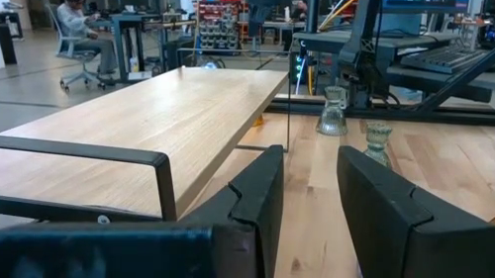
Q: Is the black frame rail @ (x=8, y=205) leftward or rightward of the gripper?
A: left
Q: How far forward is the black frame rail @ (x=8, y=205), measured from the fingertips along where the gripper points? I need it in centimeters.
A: 5.3 cm
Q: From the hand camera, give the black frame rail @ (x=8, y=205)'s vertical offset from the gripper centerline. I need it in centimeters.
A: 6.1 cm down
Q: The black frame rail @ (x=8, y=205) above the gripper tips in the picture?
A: no
